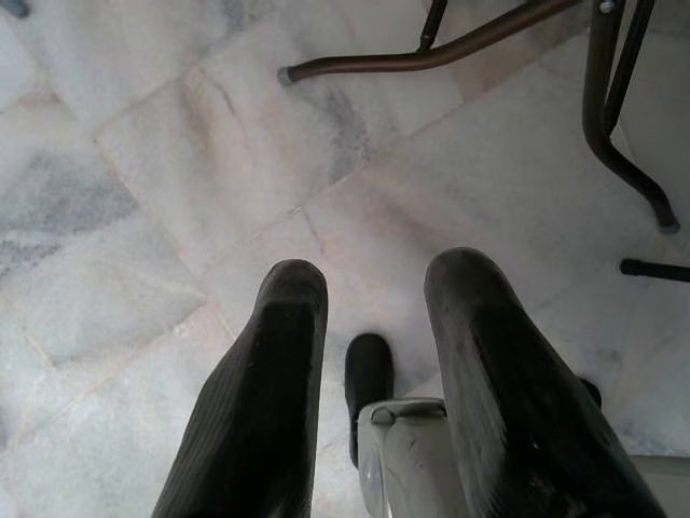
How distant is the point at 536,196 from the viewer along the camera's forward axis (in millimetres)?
671

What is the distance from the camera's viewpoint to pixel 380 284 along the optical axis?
662 mm

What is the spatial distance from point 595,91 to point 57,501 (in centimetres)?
87.3

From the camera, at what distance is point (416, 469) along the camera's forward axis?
22.2cm

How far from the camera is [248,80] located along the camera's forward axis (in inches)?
27.01

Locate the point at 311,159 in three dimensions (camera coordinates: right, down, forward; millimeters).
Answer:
(-57, -154, 677)

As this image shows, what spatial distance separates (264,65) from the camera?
0.69 metres

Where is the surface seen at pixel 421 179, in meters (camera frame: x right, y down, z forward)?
(0.112, -0.122, 0.674)

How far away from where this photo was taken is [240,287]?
0.66 m

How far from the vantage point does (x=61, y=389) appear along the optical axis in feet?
2.13

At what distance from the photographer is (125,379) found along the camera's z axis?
2.134ft

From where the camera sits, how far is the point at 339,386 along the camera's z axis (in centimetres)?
65.3

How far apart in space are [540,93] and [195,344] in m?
0.66

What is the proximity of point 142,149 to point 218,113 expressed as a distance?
129 mm

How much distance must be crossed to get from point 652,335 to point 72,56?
3.277ft

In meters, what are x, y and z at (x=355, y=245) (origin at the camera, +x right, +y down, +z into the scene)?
(0.011, -0.020, 0.667)

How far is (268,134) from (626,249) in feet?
1.90

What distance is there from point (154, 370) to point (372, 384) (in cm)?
32.4
